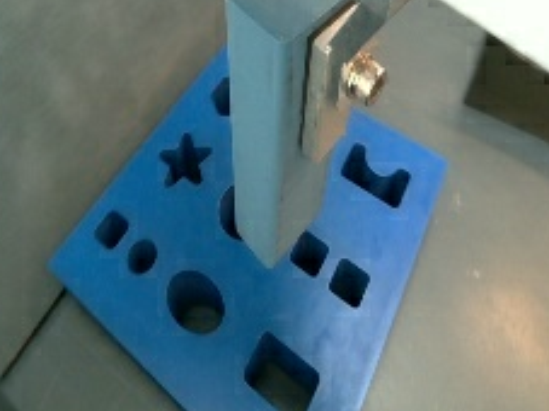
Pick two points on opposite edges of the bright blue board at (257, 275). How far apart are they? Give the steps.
Physical span: about 23.2 cm
Endpoints: (97, 202), (386, 334)
Span in pixels = sqrt((386 - 97)^2 + (334 - 202)^2) = 318 px
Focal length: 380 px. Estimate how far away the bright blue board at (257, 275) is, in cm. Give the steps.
Depth = focal length * physical span / span in pixels = 380 * 23.2 / 318 = 27.7 cm
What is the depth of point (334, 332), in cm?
25.2
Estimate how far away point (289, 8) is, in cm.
11.7
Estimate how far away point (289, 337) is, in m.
0.25
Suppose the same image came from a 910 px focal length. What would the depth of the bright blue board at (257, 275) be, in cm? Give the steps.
Depth = focal length * physical span / span in pixels = 910 * 23.2 / 318 = 66.4 cm
